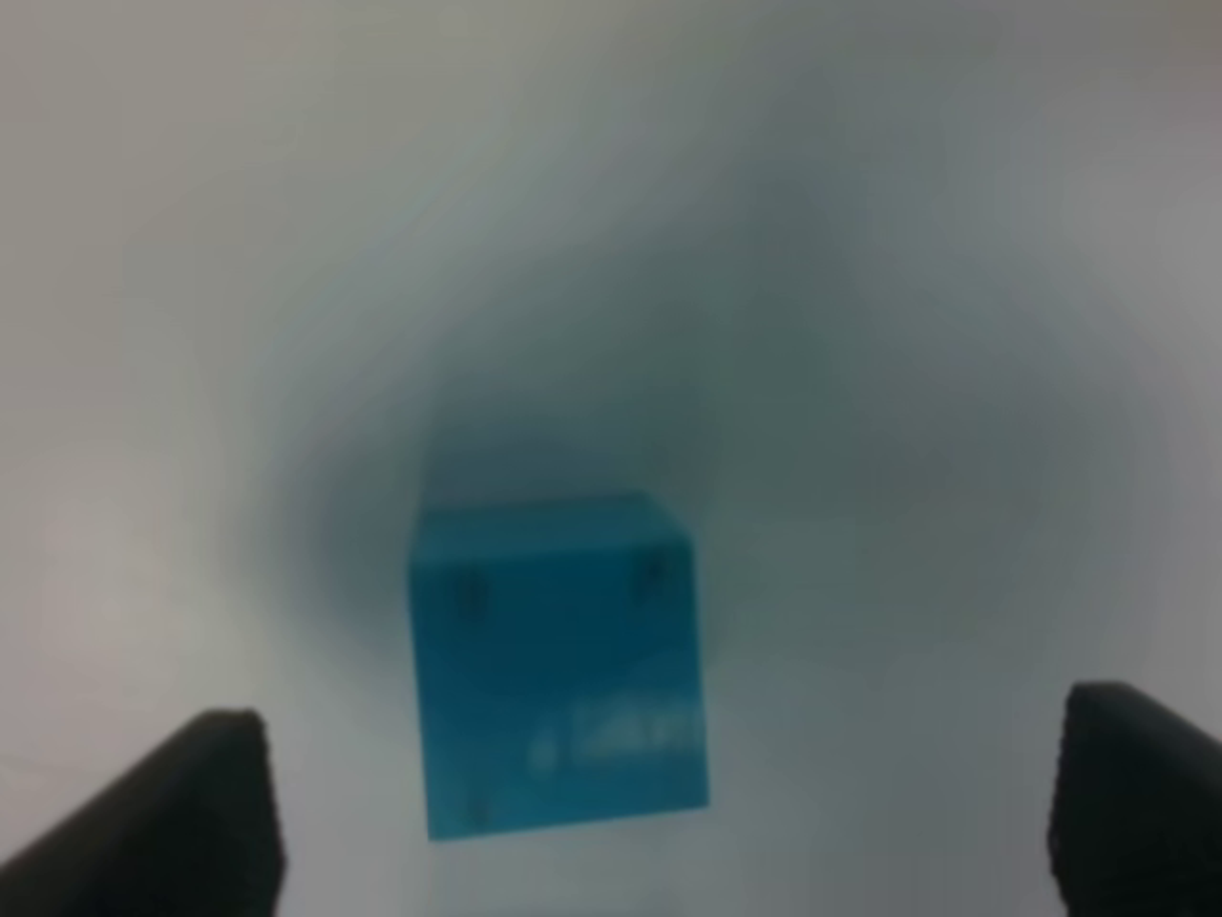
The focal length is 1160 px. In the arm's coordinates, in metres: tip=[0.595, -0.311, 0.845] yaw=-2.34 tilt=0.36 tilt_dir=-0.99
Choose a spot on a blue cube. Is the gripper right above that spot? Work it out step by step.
Blue cube: at (554, 610)
Spot straight below the gripper: (599, 663)
Error right in the image ≈ -0.006 m
Error up in the image ≈ 0.008 m
Image right, in the arm's axes = (cos(yaw), sin(yaw)) = (cos(-2.34), sin(-2.34)) = (-0.696, -0.718)
Image up, in the arm's axes = (-sin(yaw), cos(yaw)) = (0.718, -0.696)
Move = error right * image right + error up * image up = -0.006 * (-0.696, -0.718) + 0.008 * (0.718, -0.696) = (0.010, -0.001) m
Target = tip + move = (0.595, -0.311) + (0.010, -0.001) = (0.605, -0.312) m
Distance to move = sqrt(0.010^2 + (-0.001)^2) = 0.010 m
Lined up (within 0.02 m)? 0.010 < 0.02, so yes
